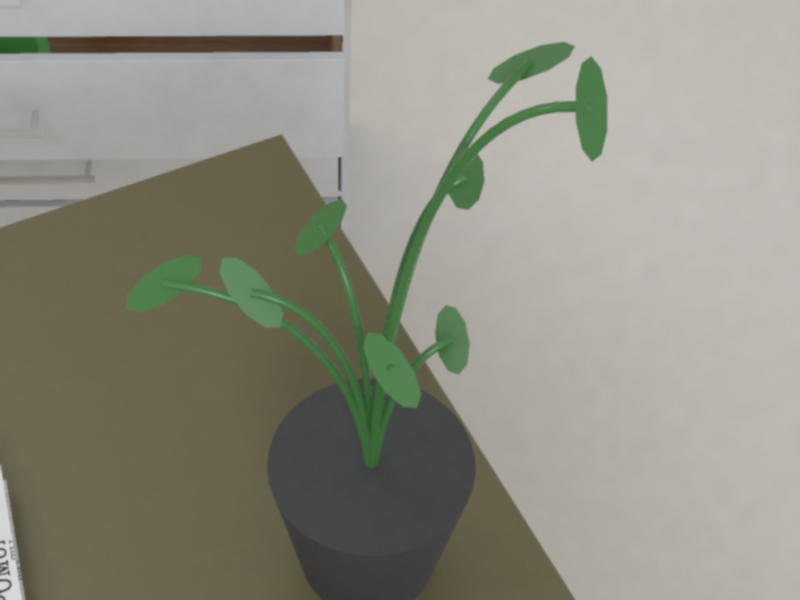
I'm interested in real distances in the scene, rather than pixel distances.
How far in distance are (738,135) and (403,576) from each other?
1702 millimetres

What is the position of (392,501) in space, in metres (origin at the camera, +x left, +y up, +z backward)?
(0.004, -0.096, -0.740)

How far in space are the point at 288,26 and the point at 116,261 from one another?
24.74 inches

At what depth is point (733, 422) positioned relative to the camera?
6.605 ft

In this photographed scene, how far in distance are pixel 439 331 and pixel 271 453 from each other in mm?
110

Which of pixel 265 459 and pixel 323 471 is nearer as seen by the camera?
pixel 323 471

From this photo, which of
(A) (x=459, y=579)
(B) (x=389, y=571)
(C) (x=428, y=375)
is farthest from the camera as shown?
(C) (x=428, y=375)

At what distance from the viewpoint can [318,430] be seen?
764mm

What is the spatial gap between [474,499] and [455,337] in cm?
17.2

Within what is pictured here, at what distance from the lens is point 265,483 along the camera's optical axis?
85.0cm

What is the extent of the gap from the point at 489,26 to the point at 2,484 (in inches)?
69.61

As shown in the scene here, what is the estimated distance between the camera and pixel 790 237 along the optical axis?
2.21 m

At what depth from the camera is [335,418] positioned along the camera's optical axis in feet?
2.52

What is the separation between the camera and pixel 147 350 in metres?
0.90

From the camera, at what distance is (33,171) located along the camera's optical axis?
76.68 inches

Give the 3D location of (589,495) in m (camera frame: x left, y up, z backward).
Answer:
(-0.236, -0.244, -1.937)

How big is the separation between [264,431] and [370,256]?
130.1 centimetres

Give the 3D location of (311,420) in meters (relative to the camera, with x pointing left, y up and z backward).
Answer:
(0.044, -0.060, -0.767)

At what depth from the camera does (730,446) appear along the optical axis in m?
1.99

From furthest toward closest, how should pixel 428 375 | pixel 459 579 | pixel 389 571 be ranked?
pixel 428 375
pixel 459 579
pixel 389 571

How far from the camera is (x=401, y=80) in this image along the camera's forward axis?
2.38m

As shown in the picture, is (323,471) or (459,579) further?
(459,579)

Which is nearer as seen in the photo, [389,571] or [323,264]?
[389,571]
